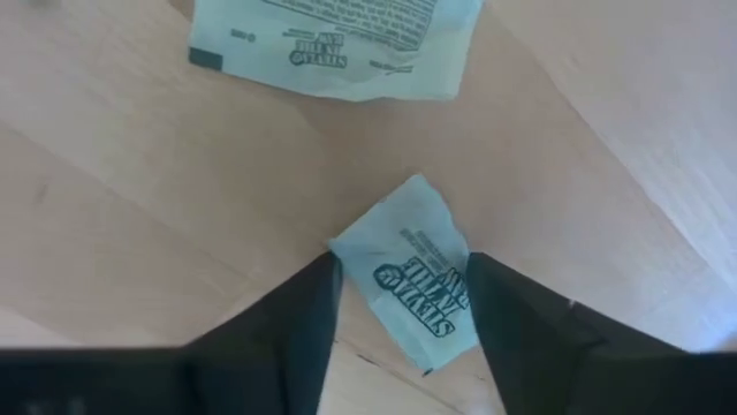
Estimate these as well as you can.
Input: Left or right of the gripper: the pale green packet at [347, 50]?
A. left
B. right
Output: A
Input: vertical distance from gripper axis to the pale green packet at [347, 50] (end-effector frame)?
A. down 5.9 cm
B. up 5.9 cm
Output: B
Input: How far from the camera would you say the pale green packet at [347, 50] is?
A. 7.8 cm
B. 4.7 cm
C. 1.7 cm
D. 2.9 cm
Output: A
